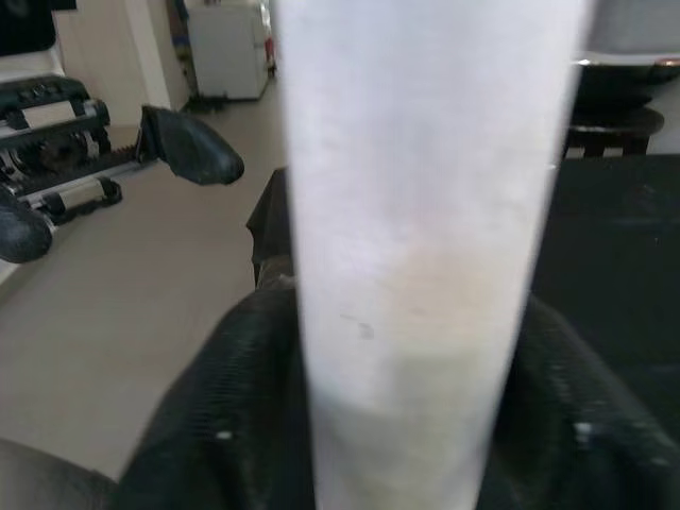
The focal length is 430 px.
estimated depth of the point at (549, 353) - 6.4 cm
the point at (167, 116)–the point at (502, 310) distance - 17.9 cm
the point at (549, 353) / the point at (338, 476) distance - 4.3 cm
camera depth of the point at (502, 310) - 6.1 cm
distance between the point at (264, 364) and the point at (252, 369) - 0.2 cm
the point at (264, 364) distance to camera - 6.6 cm
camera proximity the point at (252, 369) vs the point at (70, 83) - The point at (252, 369)
